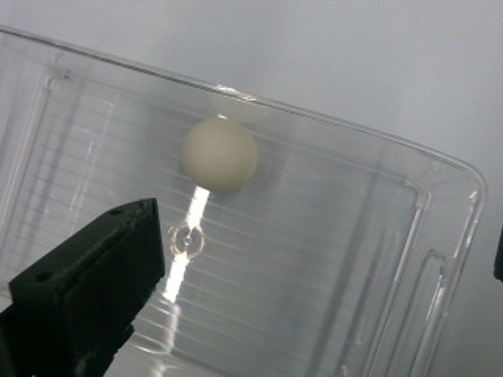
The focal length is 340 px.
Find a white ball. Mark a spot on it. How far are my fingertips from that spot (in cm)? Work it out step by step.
Where the fingertips would meet: at (327, 211), depth ~ 11.4 cm
White ball: at (219, 145), depth ~ 21.7 cm
Forward = object depth - fingertip depth = 21.7 - 11.4 = 10.3 cm
Right of the fingertips ~ -6.0 cm
Down from the fingertips ~ -3.5 cm
Distance = sqrt(forward**2 + right**2 + down**2) = sqrt(10.3**2 + (-6.0)**2 + (-3.5)**2) = 12.4 cm
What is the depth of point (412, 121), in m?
0.207
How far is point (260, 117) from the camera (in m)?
0.216
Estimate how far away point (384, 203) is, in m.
0.208
